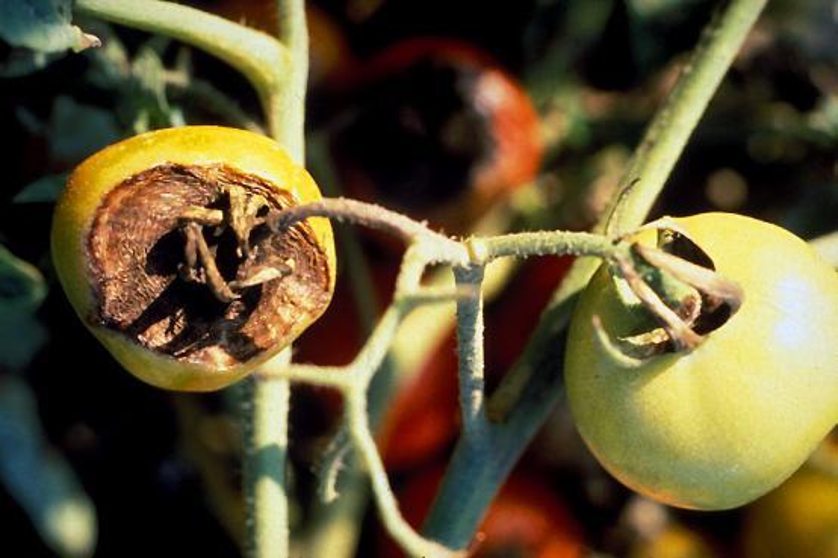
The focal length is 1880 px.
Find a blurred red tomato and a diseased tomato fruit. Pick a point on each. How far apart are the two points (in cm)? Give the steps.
Blurred red tomato: at (436, 132), depth ≈ 51.9 cm
Diseased tomato fruit: at (192, 253), depth ≈ 36.1 cm
Gap across the image ≈ 6.0 cm
Depth gap = 51.9 - 36.1 = 15.8 cm
Distance = √(gap across the image² + depth gap²) = √(6.0² + 15.8²) = 16.9 cm
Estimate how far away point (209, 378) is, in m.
0.38
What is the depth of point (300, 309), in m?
0.38
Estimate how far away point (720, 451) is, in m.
0.38
